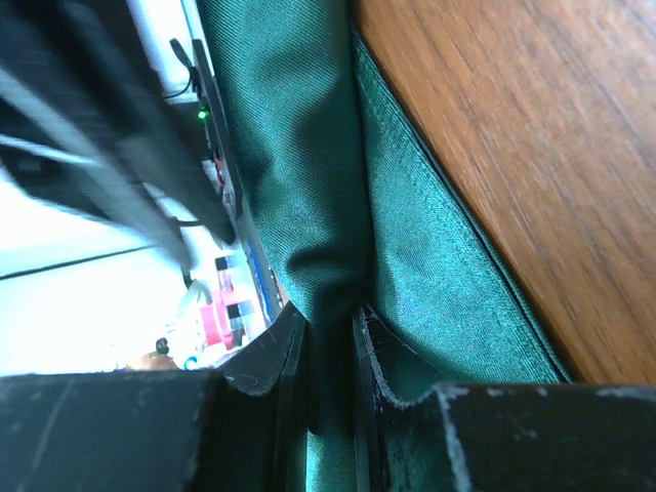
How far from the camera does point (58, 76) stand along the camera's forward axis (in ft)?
0.301

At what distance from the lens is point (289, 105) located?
0.104 meters

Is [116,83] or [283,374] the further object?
[116,83]

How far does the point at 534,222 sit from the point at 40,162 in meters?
0.139

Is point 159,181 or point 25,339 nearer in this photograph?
point 159,181

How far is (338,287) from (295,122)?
0.153 ft

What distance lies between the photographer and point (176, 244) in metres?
0.103

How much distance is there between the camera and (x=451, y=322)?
3.75 inches

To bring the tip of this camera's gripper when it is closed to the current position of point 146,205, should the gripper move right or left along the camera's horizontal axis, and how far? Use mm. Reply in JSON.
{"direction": "left", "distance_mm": 46}

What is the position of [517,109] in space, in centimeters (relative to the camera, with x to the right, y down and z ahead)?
(2.9, -2.3, 6.4)

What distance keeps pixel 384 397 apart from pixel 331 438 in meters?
0.072

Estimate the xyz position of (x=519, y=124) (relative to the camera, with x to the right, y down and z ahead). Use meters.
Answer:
(0.029, -0.020, 0.064)

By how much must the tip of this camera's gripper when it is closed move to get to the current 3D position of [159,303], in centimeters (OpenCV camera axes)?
(-106.7, 29.3, 227.5)

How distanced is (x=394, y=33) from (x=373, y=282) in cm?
7.2

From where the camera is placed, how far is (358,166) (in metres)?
0.115

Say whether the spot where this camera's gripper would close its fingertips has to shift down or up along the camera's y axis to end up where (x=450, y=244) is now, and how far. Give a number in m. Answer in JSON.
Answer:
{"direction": "up", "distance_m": 0.020}

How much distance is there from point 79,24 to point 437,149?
0.296ft

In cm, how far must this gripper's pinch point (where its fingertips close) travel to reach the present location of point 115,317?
257.6

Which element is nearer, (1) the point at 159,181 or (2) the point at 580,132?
(2) the point at 580,132

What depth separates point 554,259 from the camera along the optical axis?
0.209 feet

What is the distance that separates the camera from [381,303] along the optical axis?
0.129 metres

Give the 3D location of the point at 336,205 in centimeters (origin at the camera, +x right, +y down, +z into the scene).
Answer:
(0.0, -1.3, 11.1)

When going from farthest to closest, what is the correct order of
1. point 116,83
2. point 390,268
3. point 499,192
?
1. point 390,268
2. point 116,83
3. point 499,192

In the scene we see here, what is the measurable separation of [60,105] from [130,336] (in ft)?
8.351

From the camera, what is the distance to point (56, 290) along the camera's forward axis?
92.68 inches

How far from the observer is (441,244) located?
91 mm

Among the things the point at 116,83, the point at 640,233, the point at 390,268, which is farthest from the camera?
the point at 390,268
